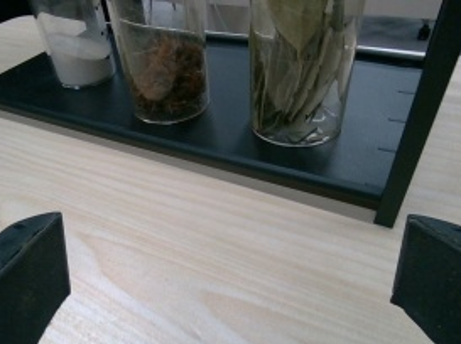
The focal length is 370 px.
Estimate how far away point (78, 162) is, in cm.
27.2
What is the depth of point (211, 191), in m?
0.236
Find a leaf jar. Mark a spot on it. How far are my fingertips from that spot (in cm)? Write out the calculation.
Where the fingertips would meet: pixel (224, 223), depth ≈ 11.2 cm
Leaf jar: pixel (301, 68), depth ≈ 21.1 cm
Forward = object depth - fingertip depth = 21.1 - 11.2 = 9.9 cm
Right of the fingertips ≈ 5.2 cm
Down from the fingertips ≈ -8.4 cm
Distance = sqrt(forward^2 + right^2 + down^2) = sqrt(9.9^2 + 5.2^2 + (-8.4)^2) = 14.0 cm
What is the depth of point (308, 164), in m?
0.233
